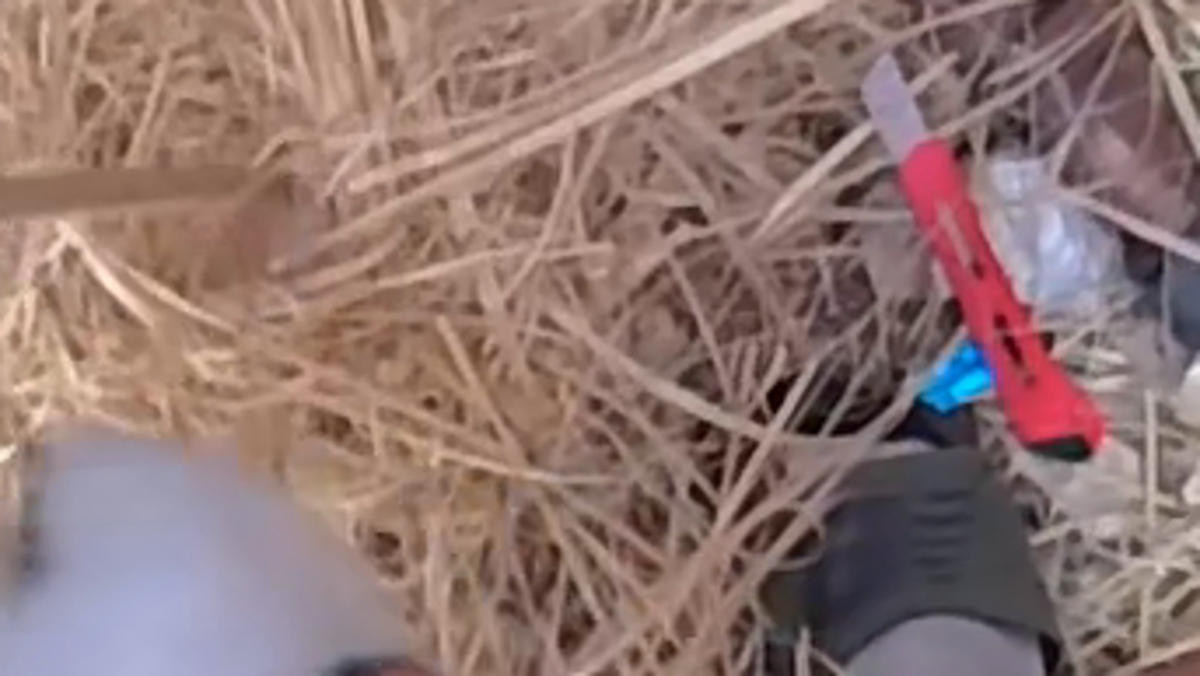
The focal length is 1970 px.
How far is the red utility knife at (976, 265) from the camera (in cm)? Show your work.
Opposite edges: (868, 72), (1086, 461)
True size across the line of sight ≈ 17.9 cm
Size in the image = √((1086 − 868)² + (461 − 72)²) = 446 px
Depth = focal length × true size / size in the image = 1970 × 17.9 / 446 = 79.1 cm
